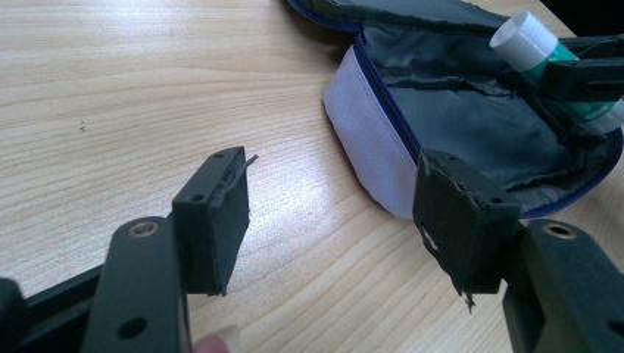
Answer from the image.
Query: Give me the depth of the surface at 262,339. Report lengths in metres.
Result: 0.126 m
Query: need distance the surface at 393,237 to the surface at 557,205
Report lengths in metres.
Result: 0.101 m
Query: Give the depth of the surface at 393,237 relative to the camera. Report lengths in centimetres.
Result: 17.2 cm
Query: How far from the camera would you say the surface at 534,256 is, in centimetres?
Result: 6.6 cm
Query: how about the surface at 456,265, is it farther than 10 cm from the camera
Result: nope
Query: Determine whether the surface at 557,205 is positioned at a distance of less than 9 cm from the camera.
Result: nope
